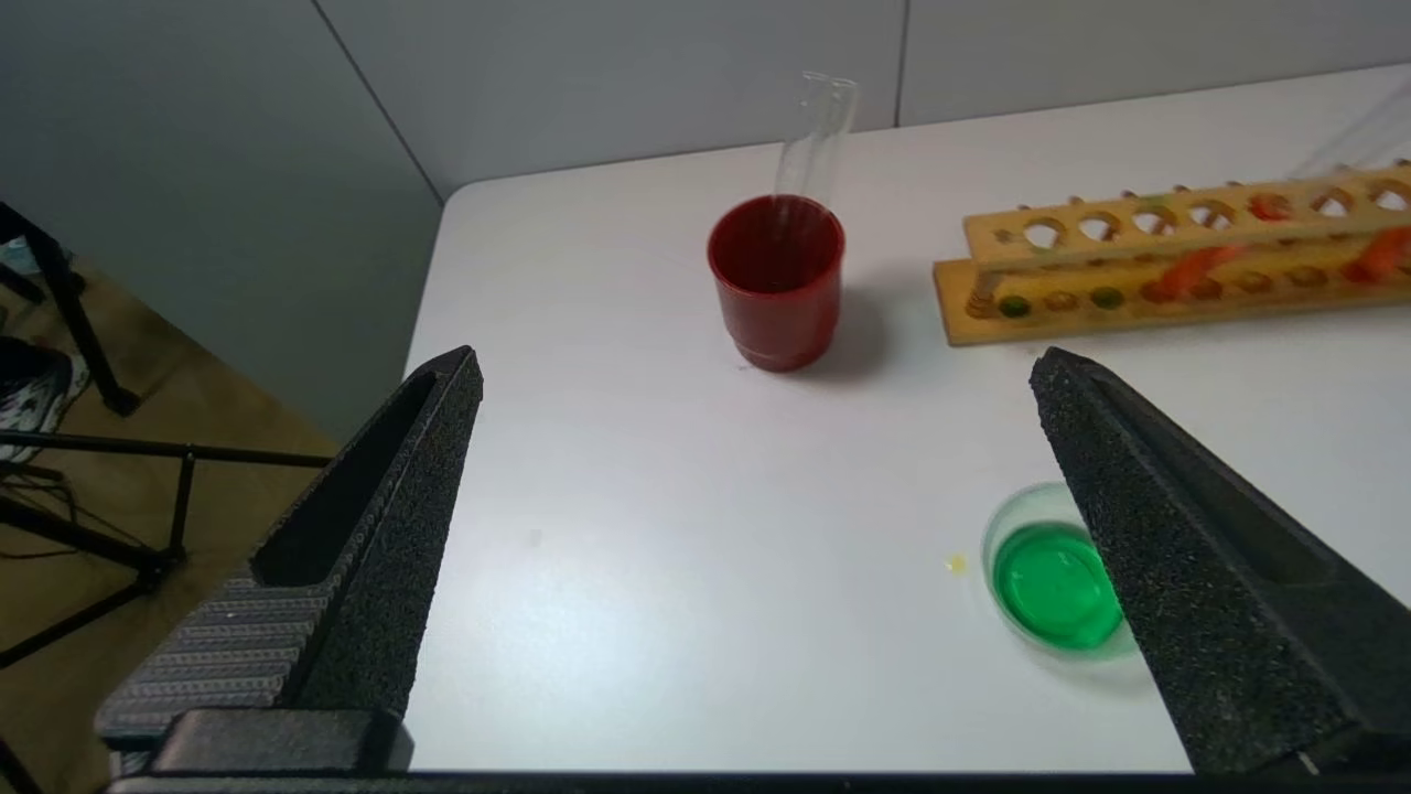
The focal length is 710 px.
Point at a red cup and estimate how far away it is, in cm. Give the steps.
Location: (776, 238)
Edges: (776, 195), (776, 371)
Span in pixels = 371 − 195 = 176 px
Physical span ≈ 11.2 cm
Depth = focal length × physical span ÷ span in pixels = 710 × 11.2 ÷ 176 = 45.2 cm
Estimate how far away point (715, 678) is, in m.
0.393
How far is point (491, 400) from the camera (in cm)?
51.1
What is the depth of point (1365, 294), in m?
0.435
